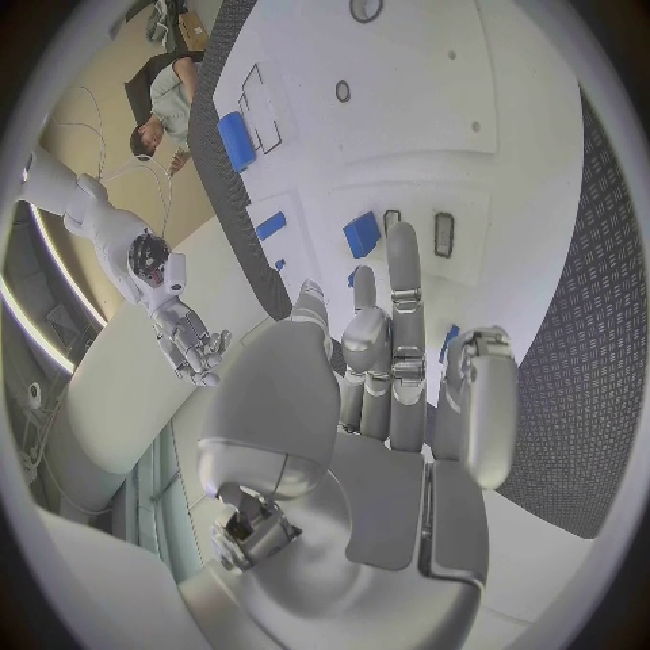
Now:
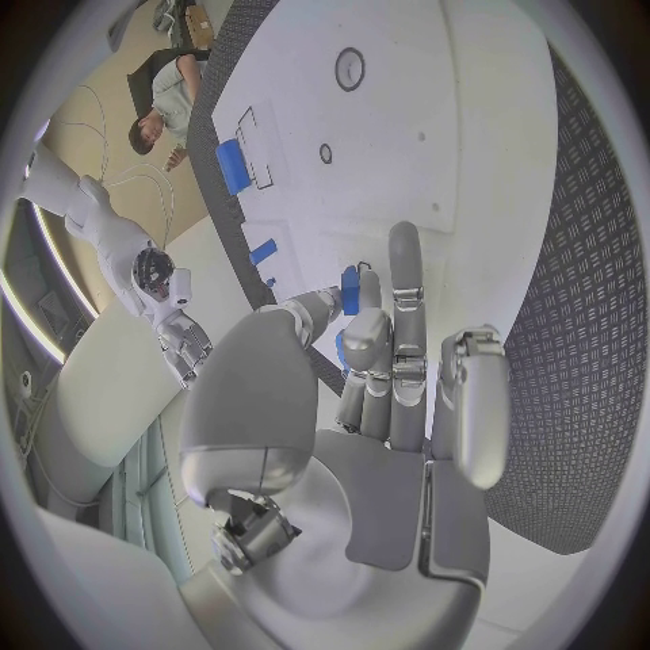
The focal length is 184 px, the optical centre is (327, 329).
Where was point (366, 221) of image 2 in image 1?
[392, 161]
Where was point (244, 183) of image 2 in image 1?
[248, 157]
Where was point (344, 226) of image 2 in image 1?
[365, 174]
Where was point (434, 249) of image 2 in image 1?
[475, 180]
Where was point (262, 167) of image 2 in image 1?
[268, 126]
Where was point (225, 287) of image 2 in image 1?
[233, 288]
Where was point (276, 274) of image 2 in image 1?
[286, 254]
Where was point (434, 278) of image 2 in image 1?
[477, 215]
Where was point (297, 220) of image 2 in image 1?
[308, 182]
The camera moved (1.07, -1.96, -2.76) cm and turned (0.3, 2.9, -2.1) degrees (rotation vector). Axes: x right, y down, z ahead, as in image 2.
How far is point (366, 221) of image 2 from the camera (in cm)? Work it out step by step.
Match in image 1: (392, 161)
Lens distortion: too large to triangulate
Estimated depth: about 12.2 cm
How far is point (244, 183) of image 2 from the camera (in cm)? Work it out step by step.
Match in image 1: (248, 157)
Lens distortion: too large to triangulate
Estimated depth: about 19.8 cm
